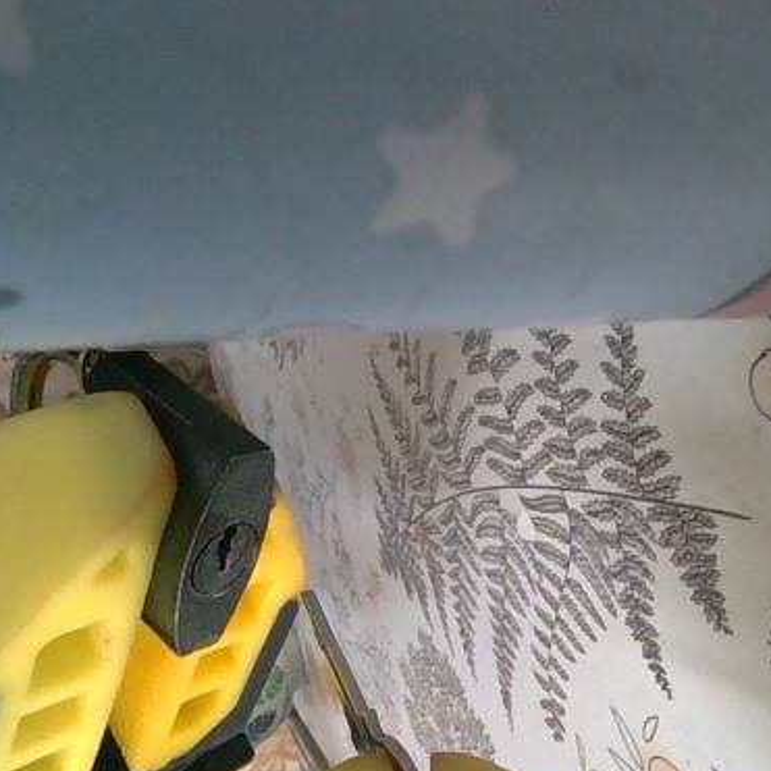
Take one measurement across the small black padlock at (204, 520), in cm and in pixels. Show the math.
Real size ≈ 3.5 cm
Endpoints: (166, 369), (230, 618)
Apparent size = √((230 - 166)² + (618 - 369)²) = 257 px
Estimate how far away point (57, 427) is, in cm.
9.7
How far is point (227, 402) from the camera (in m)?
0.48
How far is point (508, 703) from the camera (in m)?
0.17
